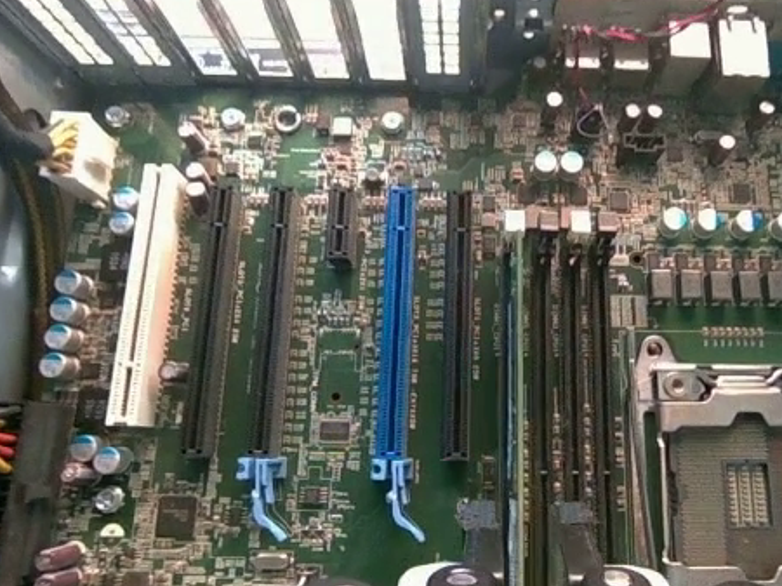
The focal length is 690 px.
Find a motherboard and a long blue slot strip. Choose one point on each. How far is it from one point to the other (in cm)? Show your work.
Motherboard: pixel (400, 317), depth ≈ 23.0 cm
Long blue slot strip: pixel (393, 468), depth ≈ 21.1 cm
Difference across the image ≈ 4.5 cm
Depth difference = 23.0 − 21.1 = 1.9 cm
Total distance = √(difference across the image² + depth difference²) = √(4.5² + 1.9²) = 4.9 cm
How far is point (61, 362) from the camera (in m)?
0.218
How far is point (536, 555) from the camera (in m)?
0.214
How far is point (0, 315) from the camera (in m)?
0.215
